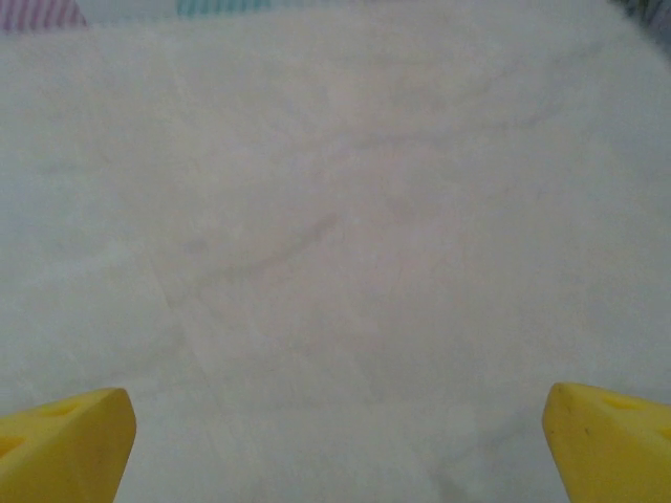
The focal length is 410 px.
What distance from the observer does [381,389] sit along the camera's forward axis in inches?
6.67

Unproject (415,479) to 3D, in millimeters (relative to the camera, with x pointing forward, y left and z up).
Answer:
(150, -31, -83)

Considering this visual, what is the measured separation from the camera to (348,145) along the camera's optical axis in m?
0.26

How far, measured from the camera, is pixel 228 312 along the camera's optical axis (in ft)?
0.64

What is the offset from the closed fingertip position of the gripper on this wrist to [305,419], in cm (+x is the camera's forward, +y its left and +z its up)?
(7.1, 1.1, -3.2)

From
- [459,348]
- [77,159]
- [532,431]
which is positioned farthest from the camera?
[77,159]

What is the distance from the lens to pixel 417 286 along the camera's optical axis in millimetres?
196

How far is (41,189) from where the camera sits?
248 mm

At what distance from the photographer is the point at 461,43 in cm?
31.5

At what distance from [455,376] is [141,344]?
0.458 feet

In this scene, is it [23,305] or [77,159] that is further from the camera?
[77,159]

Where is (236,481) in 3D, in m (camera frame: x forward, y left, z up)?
(0.153, 0.035, -0.086)

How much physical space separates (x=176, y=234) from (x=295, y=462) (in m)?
0.13

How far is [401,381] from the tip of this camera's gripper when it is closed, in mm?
85

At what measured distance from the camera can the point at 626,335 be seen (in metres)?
0.18

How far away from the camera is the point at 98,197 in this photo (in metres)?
0.24

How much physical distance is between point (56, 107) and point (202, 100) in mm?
108

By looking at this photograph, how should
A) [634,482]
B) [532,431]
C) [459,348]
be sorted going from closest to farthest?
[634,482] → [532,431] → [459,348]

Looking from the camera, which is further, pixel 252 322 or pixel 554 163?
pixel 554 163

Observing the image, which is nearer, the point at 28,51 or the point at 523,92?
the point at 523,92

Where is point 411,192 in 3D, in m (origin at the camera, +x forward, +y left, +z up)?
(0.230, -0.045, 0.034)

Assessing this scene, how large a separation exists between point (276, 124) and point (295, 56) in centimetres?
8.2

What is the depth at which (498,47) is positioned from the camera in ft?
1.01

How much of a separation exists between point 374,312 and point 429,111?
151mm

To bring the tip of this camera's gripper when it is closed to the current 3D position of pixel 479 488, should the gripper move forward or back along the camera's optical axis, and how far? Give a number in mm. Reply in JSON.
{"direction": "forward", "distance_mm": 54}

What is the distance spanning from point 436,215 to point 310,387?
0.11m

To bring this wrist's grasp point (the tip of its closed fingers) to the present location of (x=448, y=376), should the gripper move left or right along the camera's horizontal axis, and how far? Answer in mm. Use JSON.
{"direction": "right", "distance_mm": 47}
